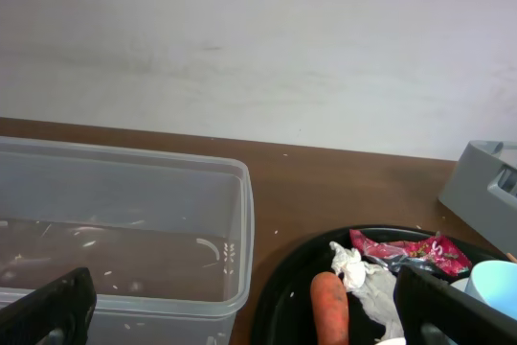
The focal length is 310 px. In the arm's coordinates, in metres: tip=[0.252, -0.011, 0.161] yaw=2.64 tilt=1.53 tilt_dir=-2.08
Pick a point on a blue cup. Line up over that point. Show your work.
Blue cup: pixel (506, 284)
Where the gripper would land: below the image
Offset right in the image ≈ 0.215 m
Offset up in the image ≈ 0.101 m
Image right, in the arm's axes = (cos(yaw), sin(yaw)) = (cos(2.64), sin(2.64)) = (-0.877, 0.481)
Image up, in the arm's axes = (-sin(yaw), cos(yaw)) = (-0.481, -0.877)
Move = offset right × image right + offset up × image up = 0.215 × (-0.877, 0.481) + 0.101 × (-0.481, -0.877) = (-0.237, 0.015) m
New position = tip + move = (0.252, -0.011) + (-0.237, 0.015) = (0.015, 0.004) m
Distance to move = √((-0.237)² + 0.015²) = 0.237 m
Lined up before moving (within 0.02 m)? 0.237 ≥ 0.02, so no
